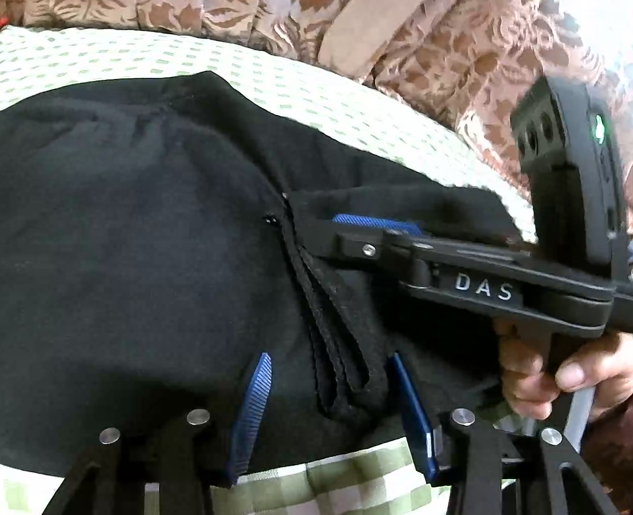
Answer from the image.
the green checked tablecloth at pixel column 305, row 510 camera depth (millimetres) = 103
measured depth of the surface at column 229, row 239 (millimetres) = 153
range to the surface at column 455, row 409 (millimetres) = 75
d_depth(the surface at column 311, row 368, the surface at column 399, row 370) (millimetres) = 38
